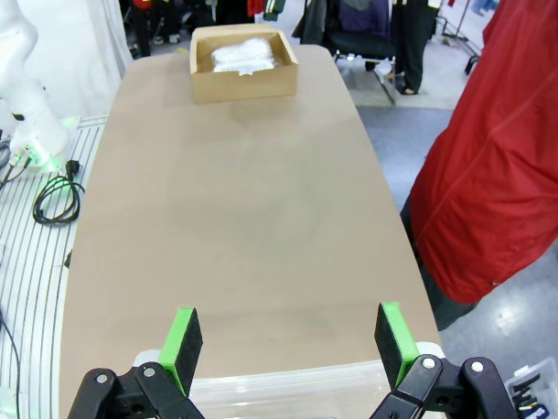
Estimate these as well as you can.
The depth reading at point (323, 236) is 21.8in.
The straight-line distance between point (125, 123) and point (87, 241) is 12.3in.
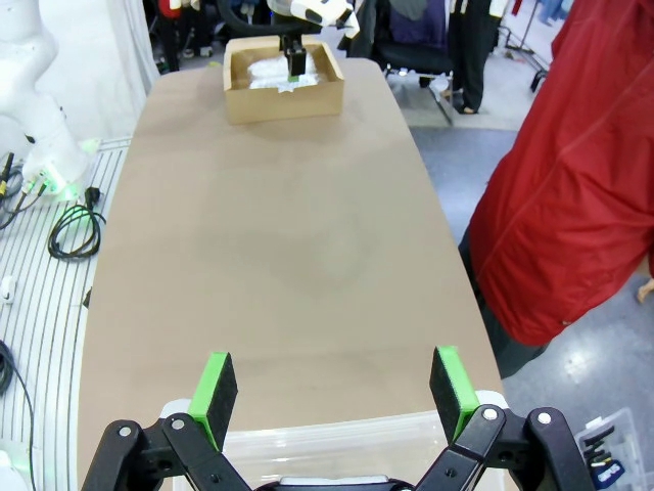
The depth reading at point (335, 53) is 96.1in.
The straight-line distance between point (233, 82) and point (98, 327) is 24.3in.
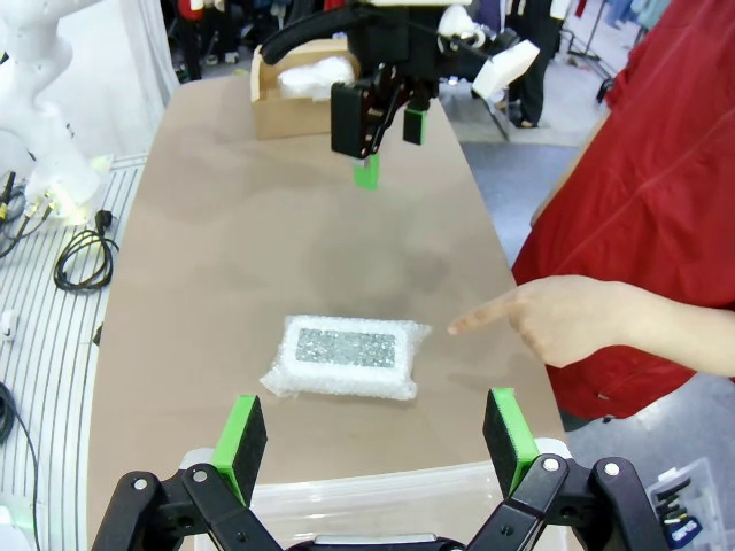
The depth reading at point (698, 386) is 57.1in.
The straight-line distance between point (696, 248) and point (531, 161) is 78.9in.
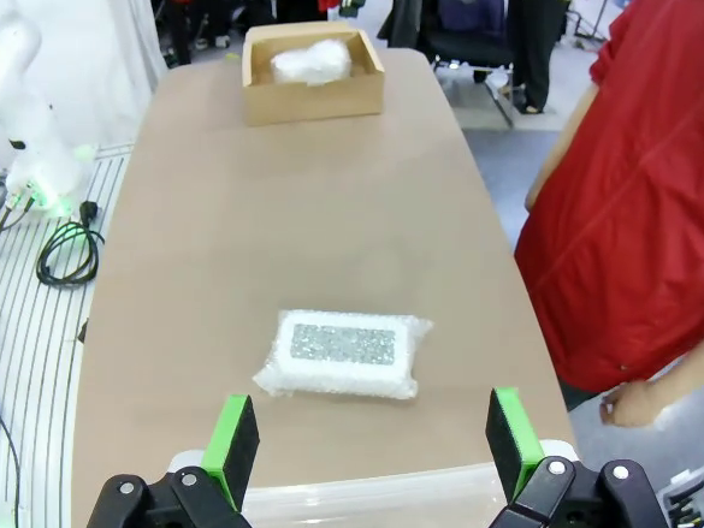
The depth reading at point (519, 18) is 79.1in.
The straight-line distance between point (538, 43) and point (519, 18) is 6.9in.
